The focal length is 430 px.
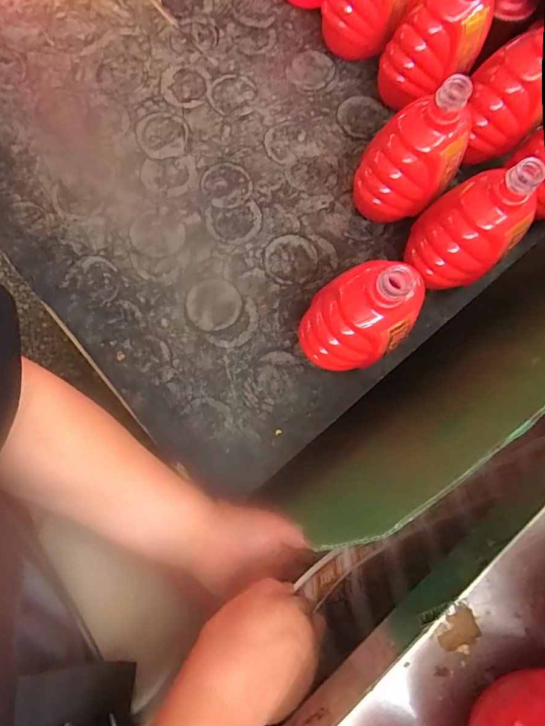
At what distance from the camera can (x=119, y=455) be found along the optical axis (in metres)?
0.355

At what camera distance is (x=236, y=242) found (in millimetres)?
533

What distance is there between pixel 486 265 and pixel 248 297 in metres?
0.254

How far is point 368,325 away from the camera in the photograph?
1.327 feet

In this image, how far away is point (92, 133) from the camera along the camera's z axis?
1.803 feet

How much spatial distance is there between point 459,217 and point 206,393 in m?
0.318

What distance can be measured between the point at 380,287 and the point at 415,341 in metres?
0.171

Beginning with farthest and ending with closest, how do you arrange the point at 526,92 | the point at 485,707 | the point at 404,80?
the point at 404,80, the point at 526,92, the point at 485,707

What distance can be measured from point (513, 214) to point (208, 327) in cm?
32.6

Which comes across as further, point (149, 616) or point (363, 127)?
point (363, 127)

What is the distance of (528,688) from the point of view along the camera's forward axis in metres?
0.277

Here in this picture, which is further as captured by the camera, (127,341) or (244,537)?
(127,341)

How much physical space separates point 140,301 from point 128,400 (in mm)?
118

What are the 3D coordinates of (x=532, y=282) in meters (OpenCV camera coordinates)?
(0.361, -0.113, 0.630)

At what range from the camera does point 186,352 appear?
502 millimetres

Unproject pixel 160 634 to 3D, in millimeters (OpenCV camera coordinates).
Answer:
(-96, 230, 366)

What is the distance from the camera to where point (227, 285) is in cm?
51.6

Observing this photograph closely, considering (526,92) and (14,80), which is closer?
(526,92)

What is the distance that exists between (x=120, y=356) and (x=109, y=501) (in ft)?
0.619

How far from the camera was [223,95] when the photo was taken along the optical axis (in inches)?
22.43

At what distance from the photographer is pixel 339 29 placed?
1.805 ft

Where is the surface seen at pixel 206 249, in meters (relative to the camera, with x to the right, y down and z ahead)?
(-0.082, -0.139, 0.527)

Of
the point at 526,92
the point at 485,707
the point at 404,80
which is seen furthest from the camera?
the point at 404,80
